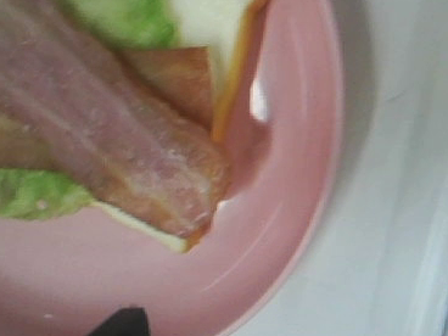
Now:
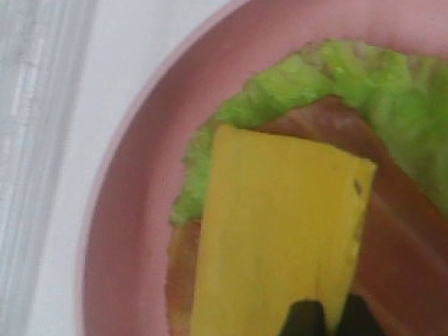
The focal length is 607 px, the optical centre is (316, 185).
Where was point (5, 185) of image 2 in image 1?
out of view
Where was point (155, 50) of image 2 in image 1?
out of view
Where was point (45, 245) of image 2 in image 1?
out of view
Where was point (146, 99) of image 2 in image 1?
out of view
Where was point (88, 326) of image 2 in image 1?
out of view
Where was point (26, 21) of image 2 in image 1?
out of view
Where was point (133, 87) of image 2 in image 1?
out of view
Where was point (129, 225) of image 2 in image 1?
out of view
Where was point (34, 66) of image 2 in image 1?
out of view
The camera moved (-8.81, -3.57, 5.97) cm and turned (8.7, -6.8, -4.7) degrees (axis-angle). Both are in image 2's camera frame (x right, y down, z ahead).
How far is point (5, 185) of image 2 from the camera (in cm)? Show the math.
Match in image 1: out of view, so can't triangulate
Depth ≈ 23.7 cm
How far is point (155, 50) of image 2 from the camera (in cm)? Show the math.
Match in image 1: out of view, so can't triangulate
Depth ≈ 22.2 cm
